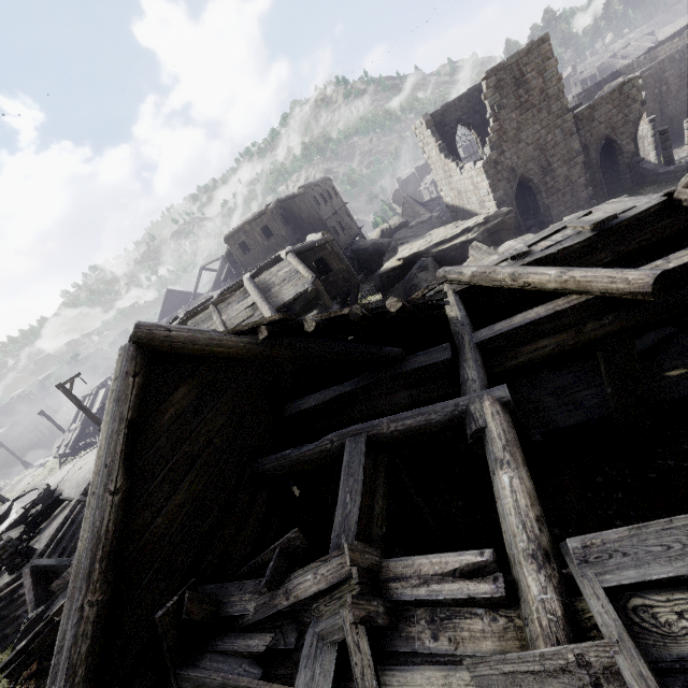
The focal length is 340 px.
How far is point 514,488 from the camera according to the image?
343cm

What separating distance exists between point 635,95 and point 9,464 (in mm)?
88560

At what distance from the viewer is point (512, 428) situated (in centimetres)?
423

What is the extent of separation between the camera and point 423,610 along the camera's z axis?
10.3ft

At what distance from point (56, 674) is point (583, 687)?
15.1 ft

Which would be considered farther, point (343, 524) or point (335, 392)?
point (335, 392)

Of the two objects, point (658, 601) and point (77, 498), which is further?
point (77, 498)

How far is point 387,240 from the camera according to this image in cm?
2930

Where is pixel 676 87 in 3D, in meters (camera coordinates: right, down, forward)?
(28.02, -21.59, 28.97)

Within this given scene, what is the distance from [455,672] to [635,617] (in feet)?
4.51

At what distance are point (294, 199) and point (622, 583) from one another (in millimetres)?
27979

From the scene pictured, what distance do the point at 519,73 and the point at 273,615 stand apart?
83.1 feet

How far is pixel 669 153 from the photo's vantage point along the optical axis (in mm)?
23047

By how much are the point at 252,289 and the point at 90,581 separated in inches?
529

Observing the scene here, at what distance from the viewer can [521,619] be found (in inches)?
106

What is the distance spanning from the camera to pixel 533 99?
755 inches

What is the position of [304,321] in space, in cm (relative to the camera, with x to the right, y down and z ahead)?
(-64, -36, 562)

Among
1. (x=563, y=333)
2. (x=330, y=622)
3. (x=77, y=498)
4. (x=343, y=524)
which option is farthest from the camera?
(x=77, y=498)

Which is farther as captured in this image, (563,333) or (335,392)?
(335,392)

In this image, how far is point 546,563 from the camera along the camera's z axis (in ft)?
9.19

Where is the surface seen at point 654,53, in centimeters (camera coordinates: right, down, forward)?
(3074, -2882, 3409)

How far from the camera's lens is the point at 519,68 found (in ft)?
61.1

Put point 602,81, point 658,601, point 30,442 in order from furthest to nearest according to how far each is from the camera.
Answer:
point 30,442, point 602,81, point 658,601
